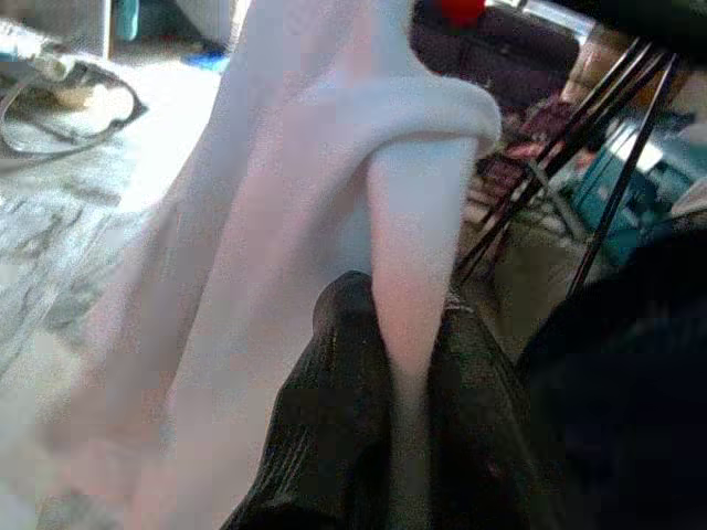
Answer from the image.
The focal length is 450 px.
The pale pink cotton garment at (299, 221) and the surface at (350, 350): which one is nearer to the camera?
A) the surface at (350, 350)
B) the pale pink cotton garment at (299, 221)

A) the surface at (350, 350)

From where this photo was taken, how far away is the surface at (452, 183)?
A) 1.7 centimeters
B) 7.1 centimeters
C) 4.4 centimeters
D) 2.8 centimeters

B) 7.1 centimeters

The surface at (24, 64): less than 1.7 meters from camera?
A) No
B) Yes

B) Yes

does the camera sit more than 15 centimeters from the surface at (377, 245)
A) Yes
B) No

B) No

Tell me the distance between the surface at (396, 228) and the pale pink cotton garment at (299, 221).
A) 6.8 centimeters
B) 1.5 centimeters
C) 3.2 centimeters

C) 3.2 centimeters

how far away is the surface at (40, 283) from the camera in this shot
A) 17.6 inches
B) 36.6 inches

B) 36.6 inches

